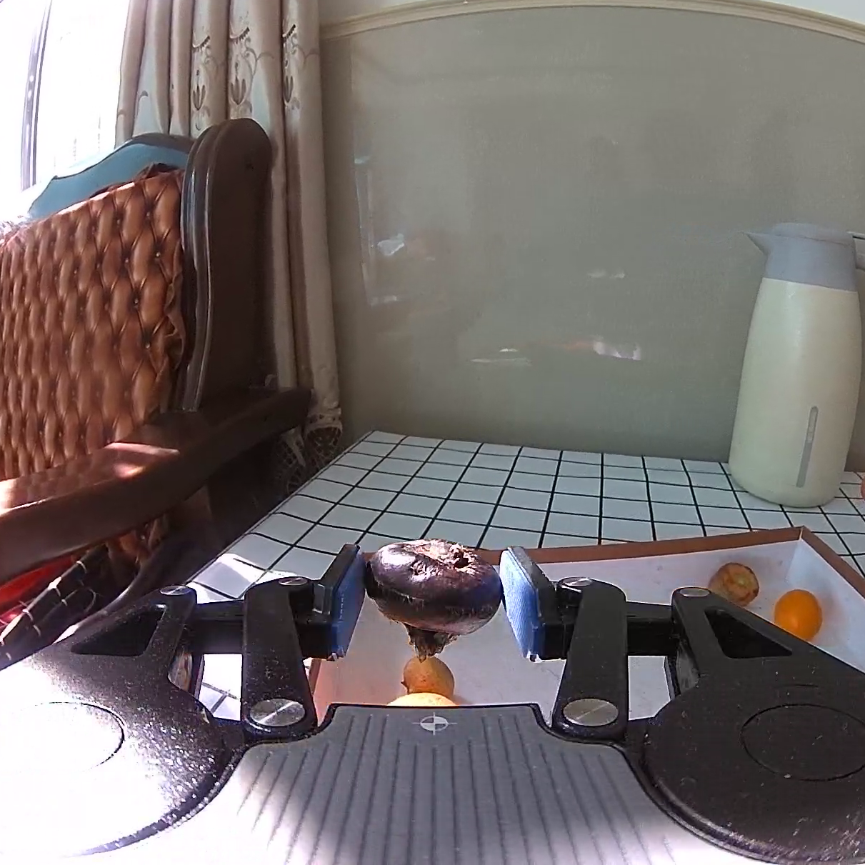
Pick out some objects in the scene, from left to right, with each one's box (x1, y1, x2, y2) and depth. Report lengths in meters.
brown round fruit: [388, 692, 458, 707]; 0.220 m
brown round fruit: [401, 656, 454, 698]; 0.244 m
brown round fruit: [708, 563, 759, 607]; 0.302 m
small orange object: [774, 589, 822, 641]; 0.260 m

